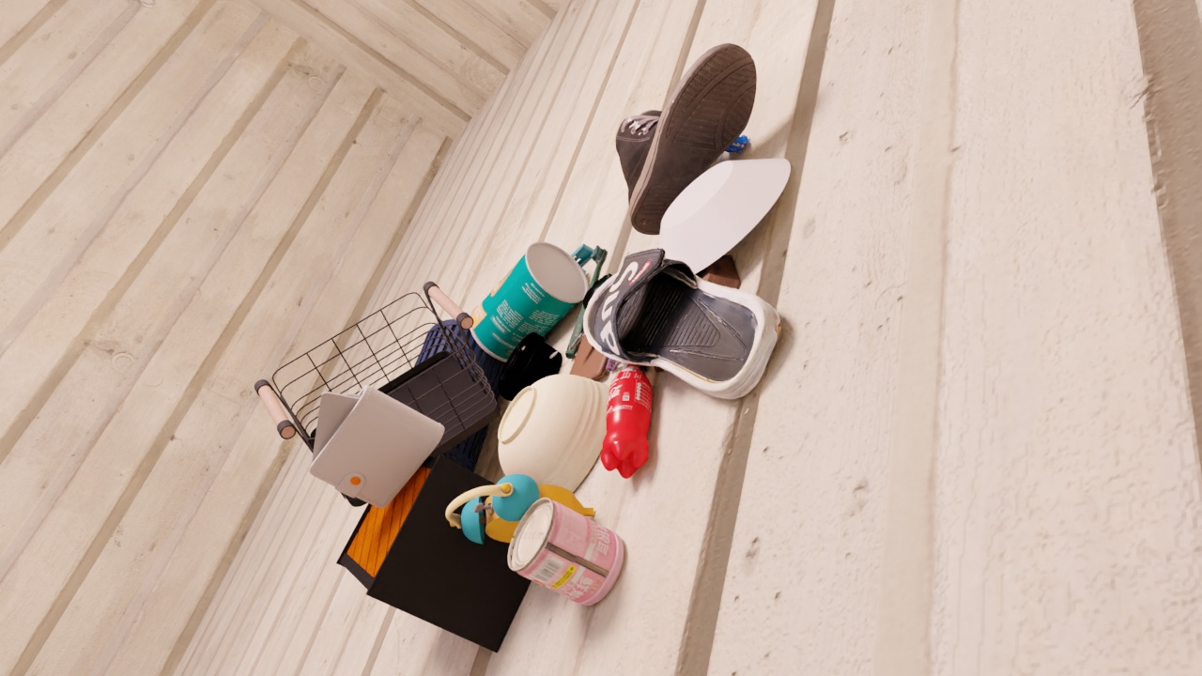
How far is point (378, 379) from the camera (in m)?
0.95
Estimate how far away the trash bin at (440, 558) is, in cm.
89.0
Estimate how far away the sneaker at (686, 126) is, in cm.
95.2
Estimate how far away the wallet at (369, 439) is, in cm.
83.6
